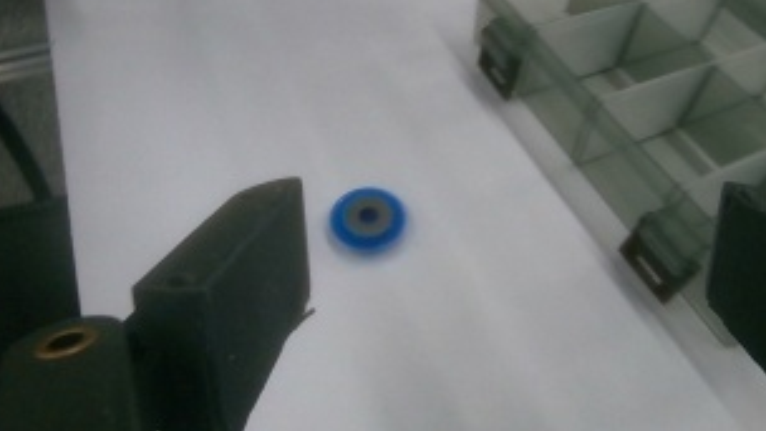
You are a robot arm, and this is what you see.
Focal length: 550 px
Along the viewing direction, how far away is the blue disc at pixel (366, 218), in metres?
Roughly 0.211 m.
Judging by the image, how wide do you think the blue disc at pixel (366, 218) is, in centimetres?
Close to 2.8 cm.
